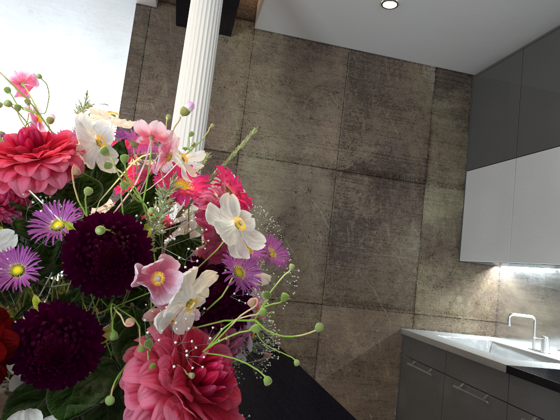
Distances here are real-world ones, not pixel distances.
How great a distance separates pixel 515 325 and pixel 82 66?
4.56 meters

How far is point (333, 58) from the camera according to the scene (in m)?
3.74

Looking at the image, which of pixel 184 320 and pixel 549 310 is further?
pixel 549 310

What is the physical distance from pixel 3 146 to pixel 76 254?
0.16 metres

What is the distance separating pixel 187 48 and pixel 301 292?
6.39 ft

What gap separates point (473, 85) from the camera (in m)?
3.95

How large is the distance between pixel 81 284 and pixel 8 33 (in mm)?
4721

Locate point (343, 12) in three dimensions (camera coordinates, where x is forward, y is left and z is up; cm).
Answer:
(325, -43, 132)

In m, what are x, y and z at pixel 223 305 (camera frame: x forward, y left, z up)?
(0.51, 0.06, -0.10)

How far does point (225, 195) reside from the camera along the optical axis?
0.48 m

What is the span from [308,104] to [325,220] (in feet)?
2.90

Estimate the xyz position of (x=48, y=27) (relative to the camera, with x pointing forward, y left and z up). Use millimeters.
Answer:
(4039, 1929, 1519)

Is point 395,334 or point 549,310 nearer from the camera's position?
point 549,310

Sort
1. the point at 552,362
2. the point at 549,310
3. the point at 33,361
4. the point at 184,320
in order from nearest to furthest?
the point at 33,361, the point at 184,320, the point at 552,362, the point at 549,310

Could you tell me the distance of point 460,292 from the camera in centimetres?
380

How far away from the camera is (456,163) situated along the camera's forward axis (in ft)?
12.7

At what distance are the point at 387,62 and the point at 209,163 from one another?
5.35 feet

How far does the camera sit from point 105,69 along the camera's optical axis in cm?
486

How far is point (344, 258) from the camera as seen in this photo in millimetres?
3624

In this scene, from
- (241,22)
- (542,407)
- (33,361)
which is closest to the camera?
(33,361)

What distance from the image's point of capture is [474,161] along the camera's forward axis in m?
3.79

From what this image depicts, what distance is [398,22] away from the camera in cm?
330

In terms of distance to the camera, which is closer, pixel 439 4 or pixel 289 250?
pixel 439 4
